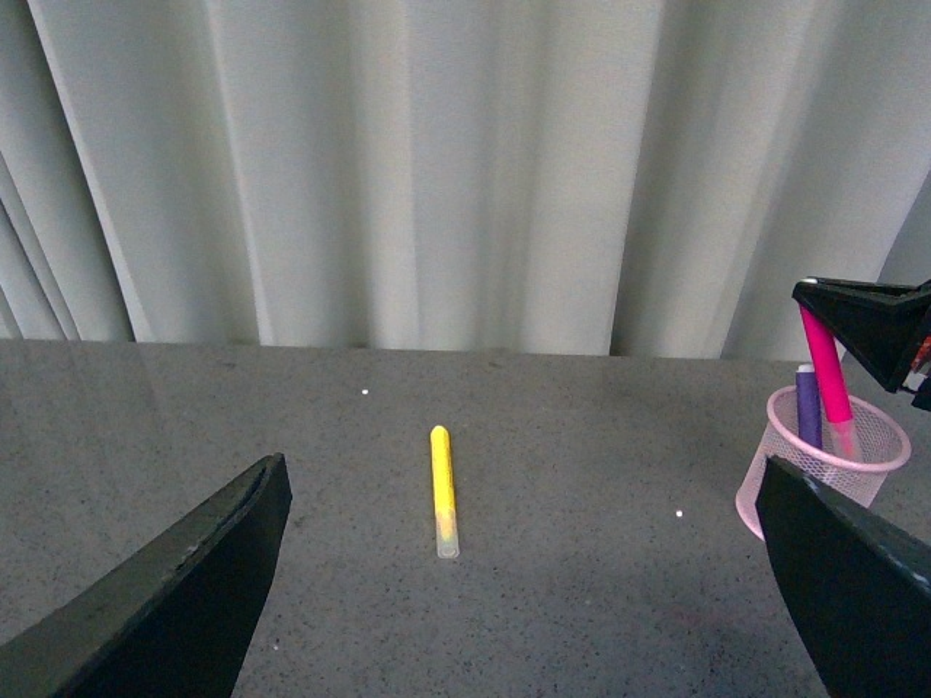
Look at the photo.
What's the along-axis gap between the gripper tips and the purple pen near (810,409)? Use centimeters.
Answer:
25.9
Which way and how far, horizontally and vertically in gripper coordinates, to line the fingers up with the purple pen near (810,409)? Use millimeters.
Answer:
right 238 and down 168
